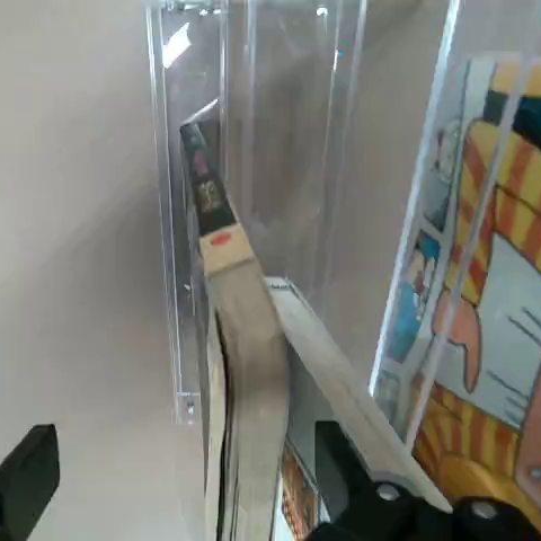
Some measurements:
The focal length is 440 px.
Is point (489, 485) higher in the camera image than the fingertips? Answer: No
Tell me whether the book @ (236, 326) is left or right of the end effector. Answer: Right
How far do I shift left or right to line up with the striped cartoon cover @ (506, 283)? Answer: Right by 3.2 in
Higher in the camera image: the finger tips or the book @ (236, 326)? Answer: The book @ (236, 326)
